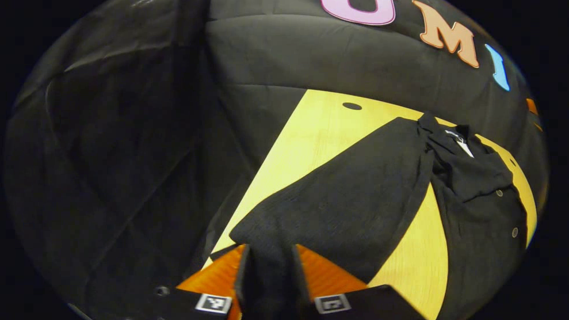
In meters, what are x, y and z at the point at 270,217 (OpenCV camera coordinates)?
(-0.012, 0.060, 0.161)

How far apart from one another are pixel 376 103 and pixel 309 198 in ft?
1.595

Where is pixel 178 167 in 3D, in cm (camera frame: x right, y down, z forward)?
(-30.2, 1.9, 45.5)

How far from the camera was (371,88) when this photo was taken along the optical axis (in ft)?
1.808

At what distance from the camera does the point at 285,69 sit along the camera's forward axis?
0.584 meters

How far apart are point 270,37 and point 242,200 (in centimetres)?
64.0

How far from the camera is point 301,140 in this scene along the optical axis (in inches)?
11.47

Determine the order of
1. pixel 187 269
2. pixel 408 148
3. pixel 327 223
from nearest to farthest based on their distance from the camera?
pixel 327 223
pixel 408 148
pixel 187 269

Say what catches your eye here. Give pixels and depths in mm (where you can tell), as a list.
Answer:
- black buttoned shirt (479, 193)
- yellow wooden table (324, 130): 325 mm

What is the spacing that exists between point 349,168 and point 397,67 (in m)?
0.558

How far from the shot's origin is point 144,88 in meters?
0.282

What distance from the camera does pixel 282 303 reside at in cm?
9.1

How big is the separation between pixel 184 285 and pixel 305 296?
0.205 feet

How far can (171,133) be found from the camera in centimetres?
41.7

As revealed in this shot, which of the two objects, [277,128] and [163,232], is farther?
[277,128]

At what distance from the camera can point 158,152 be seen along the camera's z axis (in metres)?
0.370

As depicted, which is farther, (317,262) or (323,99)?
(323,99)

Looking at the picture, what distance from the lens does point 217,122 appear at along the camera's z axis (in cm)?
71.2
